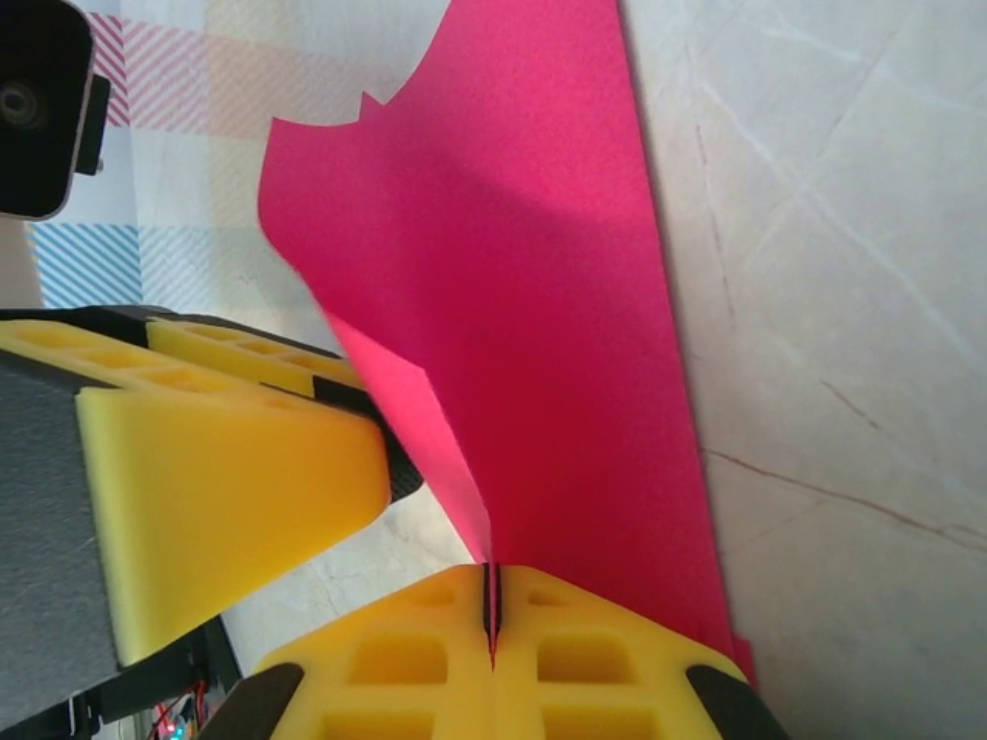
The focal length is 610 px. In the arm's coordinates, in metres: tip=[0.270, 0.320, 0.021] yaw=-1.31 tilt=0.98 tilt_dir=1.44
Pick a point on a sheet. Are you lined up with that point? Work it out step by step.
Sheet: at (538, 341)
Where the gripper would land, going straight down: (552, 578)
Offset right in the image ~ 0.002 m
Offset up in the image ~ 0.040 m
Image right, in the arm's axes = (cos(yaw), sin(yaw)) = (cos(-1.31), sin(-1.31)) = (0.258, -0.966)
Image up, in the arm's axes = (-sin(yaw), cos(yaw)) = (0.966, 0.258)
Move = offset right * image right + offset up * image up = 0.002 * (0.258, -0.966) + 0.040 * (0.966, 0.258) = (0.039, 0.008) m
New position = tip + move = (0.270, 0.320) + (0.039, 0.008) = (0.309, 0.328) m
Length of the move = sqrt(0.039**2 + 0.008**2) = 0.040 m
Lined up (within 0.02 m)? 0.040 >= 0.02, so no
